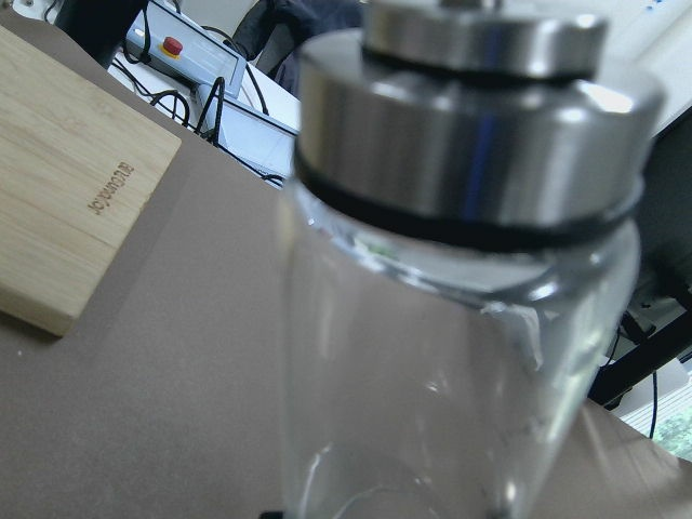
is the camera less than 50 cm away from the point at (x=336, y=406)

yes

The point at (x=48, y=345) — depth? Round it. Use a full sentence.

The point at (x=48, y=345) has a depth from the camera of 25 cm.

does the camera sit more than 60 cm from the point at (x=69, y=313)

no

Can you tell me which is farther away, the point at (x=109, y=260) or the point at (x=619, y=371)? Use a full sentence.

Between the point at (x=109, y=260) and the point at (x=619, y=371), the more distant from the lens is the point at (x=619, y=371).

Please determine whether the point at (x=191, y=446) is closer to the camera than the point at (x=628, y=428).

yes

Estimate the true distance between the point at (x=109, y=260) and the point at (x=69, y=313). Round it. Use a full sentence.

The distance of the point at (x=109, y=260) from the point at (x=69, y=313) is about 5 cm.

